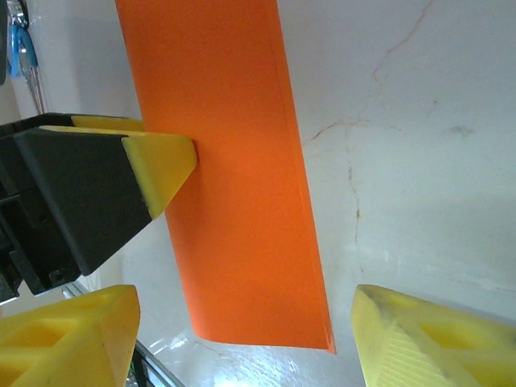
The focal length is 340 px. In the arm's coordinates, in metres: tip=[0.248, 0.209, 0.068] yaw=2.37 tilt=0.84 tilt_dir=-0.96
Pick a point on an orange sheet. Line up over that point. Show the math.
Orange sheet: at (204, 41)
Where the gripper would land: (355, 237)
Gap right in the image ≈ -0.087 m
Gap up in the image ≈ 0.075 m
Image right, in the arm's axes = (cos(yaw), sin(yaw)) = (cos(2.37), sin(2.37)) = (-0.717, 0.697)
Image up, in the arm's axes = (-sin(yaw), cos(yaw)) = (-0.697, -0.717)
Move = gap right × image right + gap up × image up = -0.087 × (-0.717, 0.697) + 0.075 × (-0.697, -0.717) = (0.010, -0.114) m
New position = tip + move = (0.248, 0.209) + (0.010, -0.114) = (0.258, 0.095) m
Length of the move = √(0.010² + (-0.114)²) = 0.114 m
Already lined up (within 0.02 m)? 0.114 ≥ 0.02, so no
